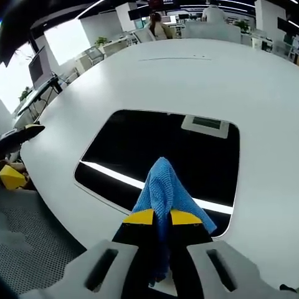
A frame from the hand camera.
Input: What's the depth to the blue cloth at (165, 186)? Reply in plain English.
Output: From the lens, the blue cloth at (165, 186) is about 10 centimeters away.
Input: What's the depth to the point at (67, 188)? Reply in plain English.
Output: From the lens, the point at (67, 188) is about 18 centimeters away.
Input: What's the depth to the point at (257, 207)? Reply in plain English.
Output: From the lens, the point at (257, 207) is about 10 centimeters away.
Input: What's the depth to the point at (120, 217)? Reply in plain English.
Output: From the lens, the point at (120, 217) is about 13 centimeters away.
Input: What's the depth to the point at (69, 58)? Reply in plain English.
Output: From the lens, the point at (69, 58) is about 296 centimeters away.
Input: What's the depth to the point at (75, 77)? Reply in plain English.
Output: From the lens, the point at (75, 77) is about 338 centimeters away.
